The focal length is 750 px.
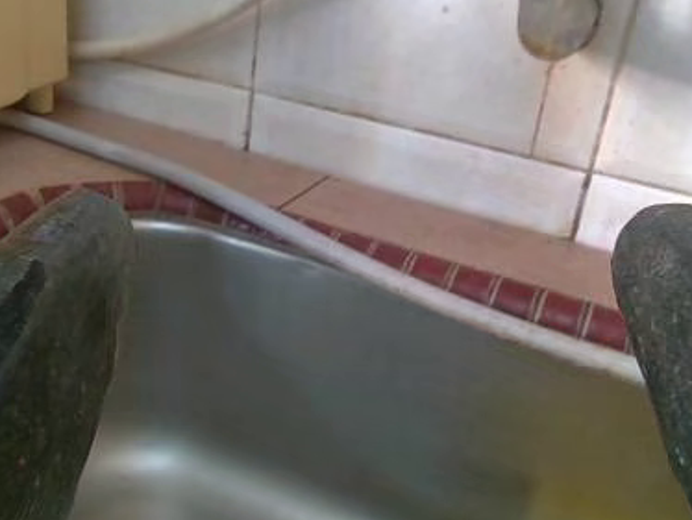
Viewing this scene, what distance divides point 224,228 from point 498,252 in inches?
5.25

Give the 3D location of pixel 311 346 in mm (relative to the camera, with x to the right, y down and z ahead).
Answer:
(-17, 40, 357)

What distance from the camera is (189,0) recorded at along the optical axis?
16.61 inches

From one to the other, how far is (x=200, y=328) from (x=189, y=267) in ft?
0.105

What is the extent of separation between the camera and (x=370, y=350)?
34.4 centimetres

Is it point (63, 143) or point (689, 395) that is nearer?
point (689, 395)

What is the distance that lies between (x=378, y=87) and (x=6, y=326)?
1.155 ft

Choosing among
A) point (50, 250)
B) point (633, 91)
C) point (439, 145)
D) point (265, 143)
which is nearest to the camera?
point (50, 250)

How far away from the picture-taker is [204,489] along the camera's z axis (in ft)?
1.294

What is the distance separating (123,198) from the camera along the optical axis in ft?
1.215

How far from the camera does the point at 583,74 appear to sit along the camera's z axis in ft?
1.171

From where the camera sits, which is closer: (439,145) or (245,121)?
(439,145)

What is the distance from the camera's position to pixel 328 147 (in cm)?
42.1

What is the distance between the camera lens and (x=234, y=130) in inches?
17.40

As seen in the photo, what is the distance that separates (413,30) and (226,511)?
266 millimetres

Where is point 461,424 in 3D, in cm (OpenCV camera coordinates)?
(5.1, 7.2, 34.0)

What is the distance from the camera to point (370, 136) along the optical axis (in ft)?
1.341

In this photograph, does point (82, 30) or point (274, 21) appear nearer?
point (274, 21)

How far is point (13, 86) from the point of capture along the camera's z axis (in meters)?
0.399

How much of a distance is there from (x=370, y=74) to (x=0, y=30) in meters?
0.200

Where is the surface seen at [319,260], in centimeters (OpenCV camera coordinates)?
(-1.3, -0.1, 34.1)

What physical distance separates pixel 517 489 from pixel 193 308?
172 mm

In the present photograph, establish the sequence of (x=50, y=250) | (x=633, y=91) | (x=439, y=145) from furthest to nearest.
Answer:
(x=439, y=145), (x=633, y=91), (x=50, y=250)
